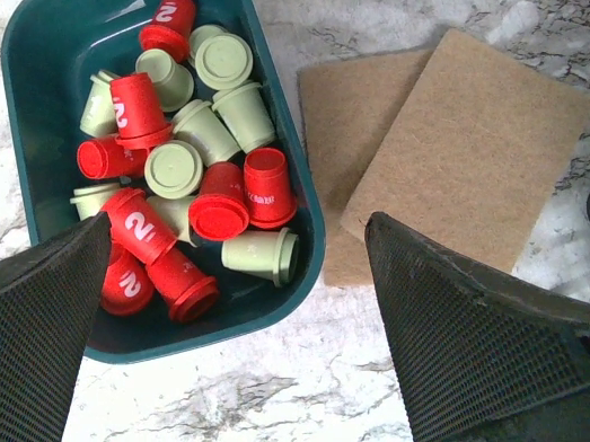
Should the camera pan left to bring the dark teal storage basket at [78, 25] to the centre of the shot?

Yes

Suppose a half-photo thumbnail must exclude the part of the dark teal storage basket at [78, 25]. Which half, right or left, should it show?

Right

